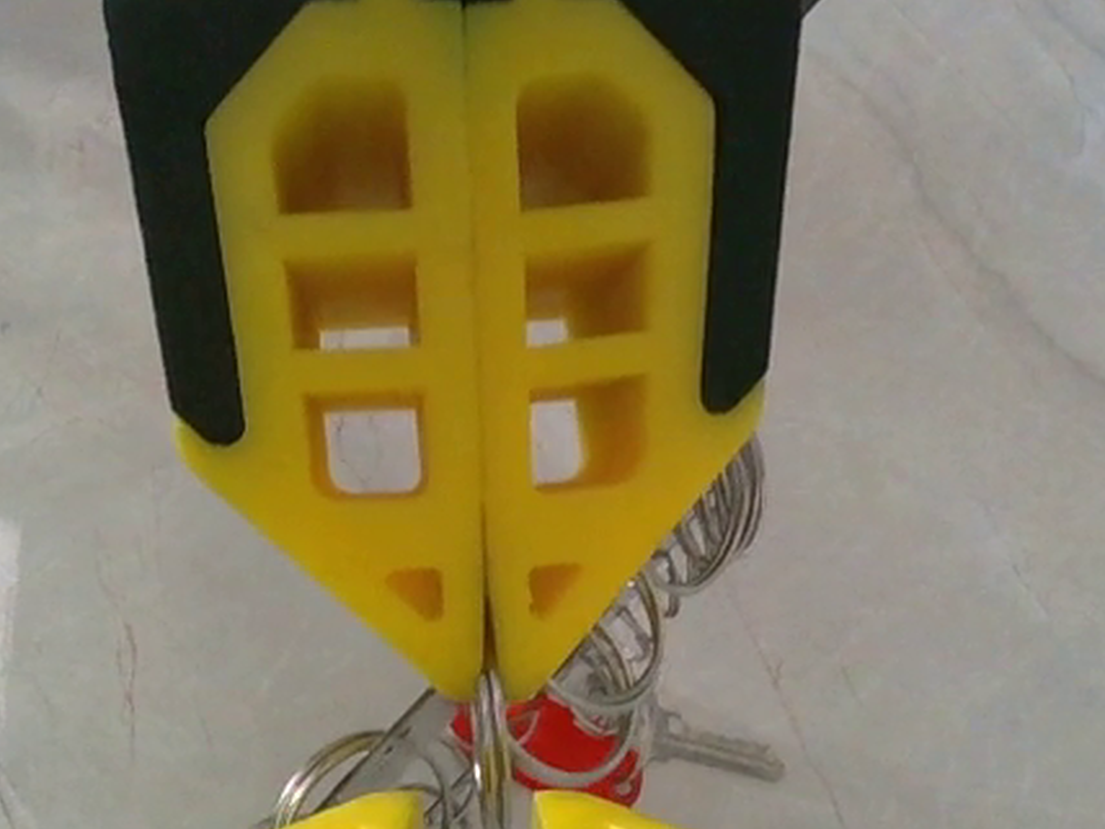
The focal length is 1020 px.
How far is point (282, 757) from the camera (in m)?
0.241
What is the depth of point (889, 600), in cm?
27.1
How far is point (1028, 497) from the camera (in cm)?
29.0
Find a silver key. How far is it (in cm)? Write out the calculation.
Location: (677, 739)
Edges: (653, 734), (773, 753)
Size in the image = √((773 − 653)² + (753 − 734)²) = 121 px
Real size ≈ 3.0 cm
Distance from the camera = focal length × real size ÷ size in the image = 1020 × 3.0 ÷ 121 = 25.3 cm
